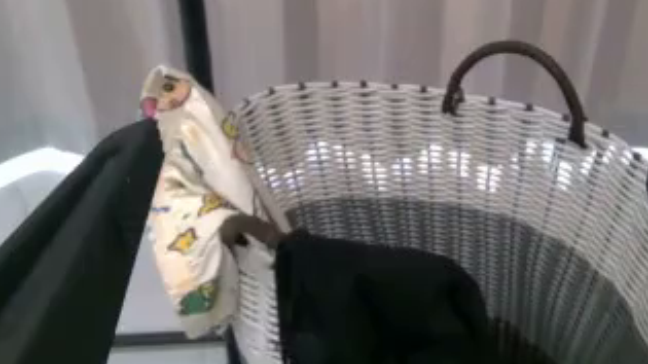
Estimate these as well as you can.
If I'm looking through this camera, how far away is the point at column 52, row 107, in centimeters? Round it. 126 cm from the camera.
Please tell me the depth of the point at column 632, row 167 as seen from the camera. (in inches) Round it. Maybe 23 in.
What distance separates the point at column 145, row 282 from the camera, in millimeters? Around 1087 mm.
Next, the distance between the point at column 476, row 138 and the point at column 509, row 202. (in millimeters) About 77 mm apart.
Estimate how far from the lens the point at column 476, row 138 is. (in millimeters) About 680 mm from the camera.
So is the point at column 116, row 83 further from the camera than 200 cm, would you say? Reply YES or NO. NO
